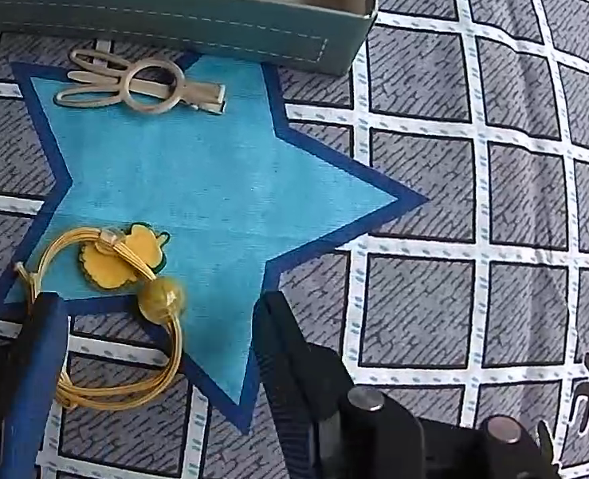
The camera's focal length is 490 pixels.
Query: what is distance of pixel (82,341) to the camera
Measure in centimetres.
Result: about 13.1 cm
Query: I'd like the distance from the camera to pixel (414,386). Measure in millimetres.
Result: about 145 mm
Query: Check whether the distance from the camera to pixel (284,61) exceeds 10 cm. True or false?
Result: true
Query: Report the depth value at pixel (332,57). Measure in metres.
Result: about 0.139 m
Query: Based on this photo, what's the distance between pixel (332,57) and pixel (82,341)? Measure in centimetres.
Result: about 11.1 cm
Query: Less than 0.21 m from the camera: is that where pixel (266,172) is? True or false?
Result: true
